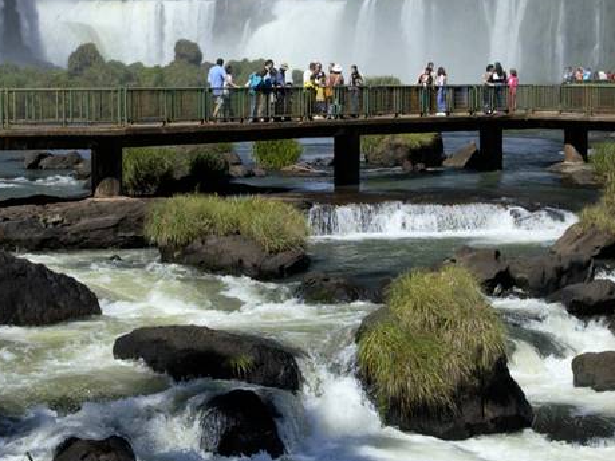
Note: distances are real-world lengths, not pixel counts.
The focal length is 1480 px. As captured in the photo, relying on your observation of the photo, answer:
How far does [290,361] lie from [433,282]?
7.92 feet

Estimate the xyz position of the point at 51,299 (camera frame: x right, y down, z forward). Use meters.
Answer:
(-3.53, 0.95, 21.03)

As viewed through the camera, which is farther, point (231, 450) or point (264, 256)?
point (264, 256)

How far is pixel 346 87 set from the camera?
110ft

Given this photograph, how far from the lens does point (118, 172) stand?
97.2ft

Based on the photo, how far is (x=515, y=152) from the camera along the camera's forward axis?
145 ft

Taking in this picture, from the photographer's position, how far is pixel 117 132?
2920cm

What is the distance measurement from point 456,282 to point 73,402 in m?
5.23

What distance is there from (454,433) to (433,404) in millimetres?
441

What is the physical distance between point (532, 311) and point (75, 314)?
6.46m

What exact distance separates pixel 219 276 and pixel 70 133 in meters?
6.33

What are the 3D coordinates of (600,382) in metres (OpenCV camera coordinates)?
(3.69, 1.91, 18.47)

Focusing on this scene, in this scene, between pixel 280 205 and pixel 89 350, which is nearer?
pixel 89 350

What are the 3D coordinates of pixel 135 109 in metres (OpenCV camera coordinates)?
(-3.46, -2.47, 30.45)

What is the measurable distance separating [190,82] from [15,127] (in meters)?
31.4

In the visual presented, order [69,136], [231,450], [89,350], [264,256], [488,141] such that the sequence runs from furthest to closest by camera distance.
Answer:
1. [488,141]
2. [69,136]
3. [264,256]
4. [89,350]
5. [231,450]

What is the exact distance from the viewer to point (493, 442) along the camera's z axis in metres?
16.8

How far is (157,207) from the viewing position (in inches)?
1050

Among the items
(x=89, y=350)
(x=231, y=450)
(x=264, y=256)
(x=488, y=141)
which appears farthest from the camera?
(x=488, y=141)

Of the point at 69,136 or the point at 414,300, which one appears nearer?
the point at 414,300

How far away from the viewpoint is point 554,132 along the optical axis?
170 feet

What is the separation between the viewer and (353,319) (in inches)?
812

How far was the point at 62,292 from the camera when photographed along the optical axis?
69.7ft
